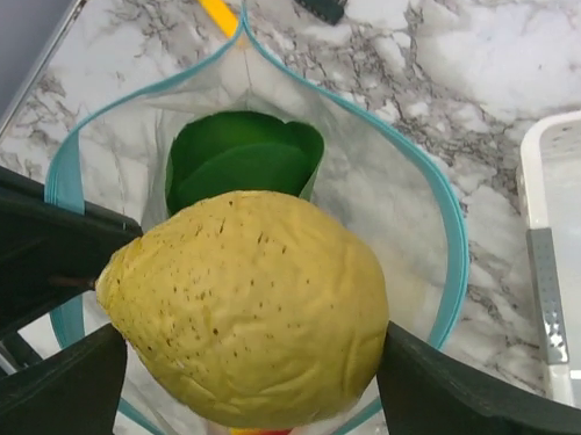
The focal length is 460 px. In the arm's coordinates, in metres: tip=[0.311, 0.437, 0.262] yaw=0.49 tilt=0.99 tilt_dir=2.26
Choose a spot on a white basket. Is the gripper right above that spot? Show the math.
White basket: at (578, 169)
Where the gripper would land: (248, 330)
Gap right in the image ≈ 0.175 m
Gap up in the image ≈ 0.107 m
Image right, in the arm's axes = (cos(yaw), sin(yaw)) = (cos(0.49), sin(0.49)) = (0.882, 0.471)
Image up, in the arm's axes = (-sin(yaw), cos(yaw)) = (-0.471, 0.882)
Move = gap right · image right + gap up · image up = 0.175 · (0.882, 0.471) + 0.107 · (-0.471, 0.882) = (0.104, 0.177) m
Target = tip + move = (0.311, 0.437) + (0.104, 0.177) = (0.415, 0.614) m
Distance to move = √(0.104² + 0.177²) = 0.205 m
Lined up (within 0.02 m)? 0.205 ≥ 0.02, so no
